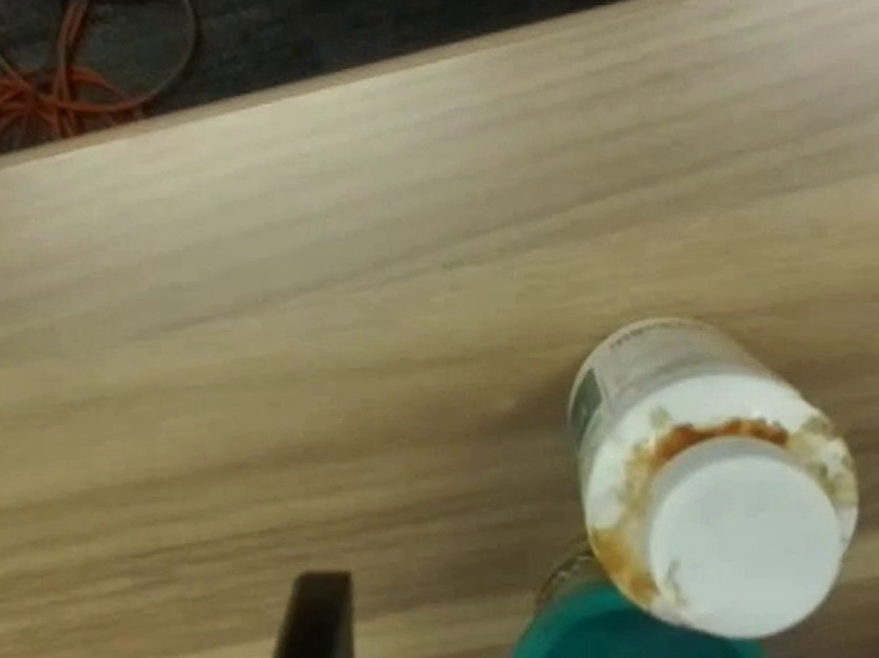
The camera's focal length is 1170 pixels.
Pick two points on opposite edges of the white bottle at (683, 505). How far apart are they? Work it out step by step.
Real size ≈ 4.0 cm
Edge pixels: (618, 587), (783, 381)
Apparent size = √((783 − 618)² + (587 − 381)²) = 264 px
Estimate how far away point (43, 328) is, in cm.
26.0
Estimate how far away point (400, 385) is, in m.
0.257
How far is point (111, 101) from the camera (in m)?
1.353
